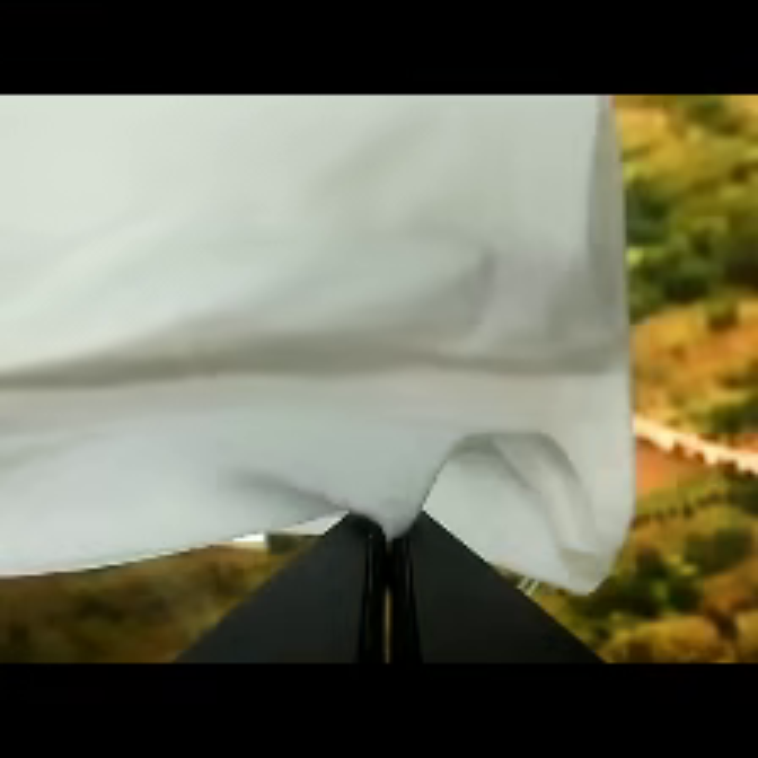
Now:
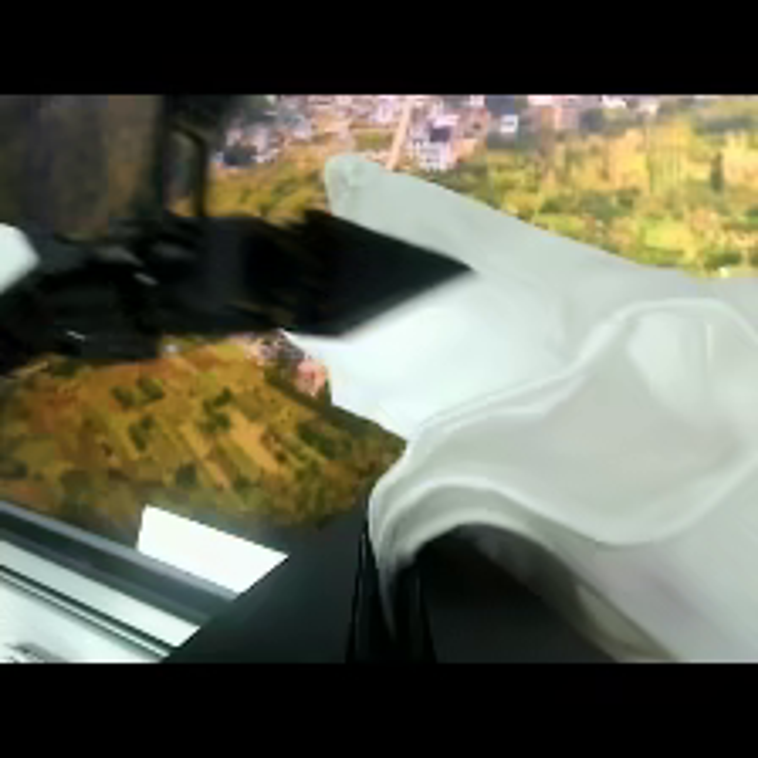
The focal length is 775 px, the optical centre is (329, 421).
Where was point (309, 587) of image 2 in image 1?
on the gripper
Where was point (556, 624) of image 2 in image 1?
on the gripper
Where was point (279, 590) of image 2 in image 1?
on the gripper
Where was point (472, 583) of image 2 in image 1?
on the gripper
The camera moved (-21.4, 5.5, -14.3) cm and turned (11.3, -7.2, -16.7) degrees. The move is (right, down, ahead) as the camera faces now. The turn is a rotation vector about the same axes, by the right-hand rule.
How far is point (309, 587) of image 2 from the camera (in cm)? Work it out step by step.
Same point in image 1: it moves with the camera, so can't triangulate
Depth by eye ≈ 12.6 cm
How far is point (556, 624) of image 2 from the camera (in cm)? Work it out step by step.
Same point in image 1: it moves with the camera, so can't triangulate
Depth by eye ≈ 11.3 cm
